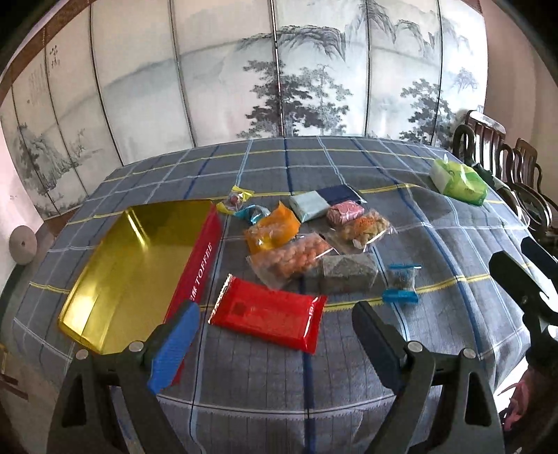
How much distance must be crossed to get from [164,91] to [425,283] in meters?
1.256

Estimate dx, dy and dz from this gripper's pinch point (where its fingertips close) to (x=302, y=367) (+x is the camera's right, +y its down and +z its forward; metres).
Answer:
(0.023, 0.077, 0.032)

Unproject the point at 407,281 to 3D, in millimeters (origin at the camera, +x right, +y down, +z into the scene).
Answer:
(144, 47, 201)

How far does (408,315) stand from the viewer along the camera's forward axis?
7.20 inches

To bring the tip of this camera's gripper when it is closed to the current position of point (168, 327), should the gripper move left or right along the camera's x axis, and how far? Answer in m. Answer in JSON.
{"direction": "left", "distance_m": 0.046}

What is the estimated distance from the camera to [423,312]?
18.3 cm

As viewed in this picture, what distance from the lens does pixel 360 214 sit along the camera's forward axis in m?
0.281

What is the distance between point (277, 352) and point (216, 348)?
59mm

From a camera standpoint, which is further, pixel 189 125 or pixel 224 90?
pixel 189 125

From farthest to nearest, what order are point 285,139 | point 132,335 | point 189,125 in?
point 189,125 > point 285,139 > point 132,335

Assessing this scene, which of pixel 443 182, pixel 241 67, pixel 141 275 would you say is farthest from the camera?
pixel 241 67

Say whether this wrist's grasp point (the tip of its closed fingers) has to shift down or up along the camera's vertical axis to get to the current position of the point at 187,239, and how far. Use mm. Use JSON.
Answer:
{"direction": "up", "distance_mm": 35}

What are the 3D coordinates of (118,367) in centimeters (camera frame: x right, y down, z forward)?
(-5.5, 4.5, 4.9)

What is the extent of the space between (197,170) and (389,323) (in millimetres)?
483

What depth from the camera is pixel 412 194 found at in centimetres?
33.1

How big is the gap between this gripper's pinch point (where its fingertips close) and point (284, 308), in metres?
0.075

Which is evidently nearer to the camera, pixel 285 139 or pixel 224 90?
pixel 285 139

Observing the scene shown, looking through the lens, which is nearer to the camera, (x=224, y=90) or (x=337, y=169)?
(x=337, y=169)

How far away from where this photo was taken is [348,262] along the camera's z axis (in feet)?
0.681

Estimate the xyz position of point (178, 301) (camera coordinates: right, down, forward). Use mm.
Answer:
(-89, 57, 175)

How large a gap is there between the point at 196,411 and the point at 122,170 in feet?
2.484

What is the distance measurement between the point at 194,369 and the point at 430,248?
1.064 ft

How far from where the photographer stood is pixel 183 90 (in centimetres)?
81.9

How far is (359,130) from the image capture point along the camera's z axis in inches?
40.27

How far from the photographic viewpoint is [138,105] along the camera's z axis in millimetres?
805

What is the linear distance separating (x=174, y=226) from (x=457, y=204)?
1.702ft

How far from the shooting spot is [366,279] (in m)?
0.203
